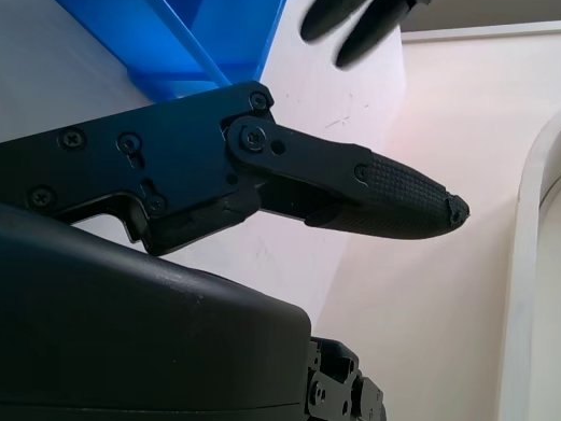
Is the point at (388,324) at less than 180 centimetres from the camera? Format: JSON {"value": true}
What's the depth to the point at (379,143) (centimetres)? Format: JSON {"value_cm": 76.9}
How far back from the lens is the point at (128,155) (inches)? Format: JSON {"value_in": 3.1}
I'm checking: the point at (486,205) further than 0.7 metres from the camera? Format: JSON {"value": true}
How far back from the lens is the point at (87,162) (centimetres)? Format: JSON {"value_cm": 7.6}
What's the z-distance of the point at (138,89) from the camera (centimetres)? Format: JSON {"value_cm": 28.1}
